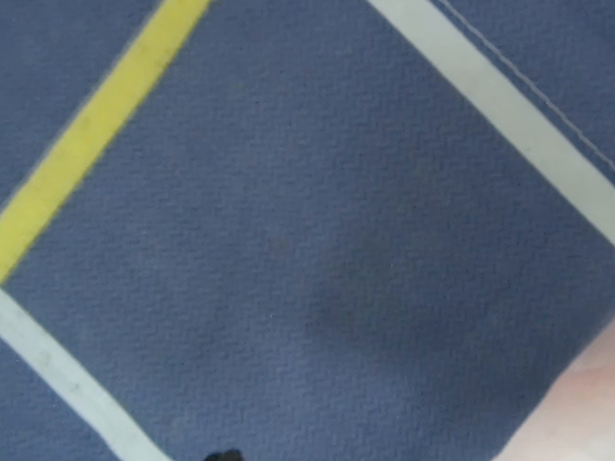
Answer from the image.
| estimated depth of the spot at pixel (201, 334) | 13.3 cm. |
| the spot at pixel (89, 107) vs the spot at pixel (495, 162) nearer | The spot at pixel (495, 162). |
| depth to the spot at pixel (213, 310) | 13.1 cm. |
| the spot at pixel (326, 59) distance from viewpoint | 11.3 cm. |
| distance camera to the spot at pixel (293, 415) | 12.8 cm. |
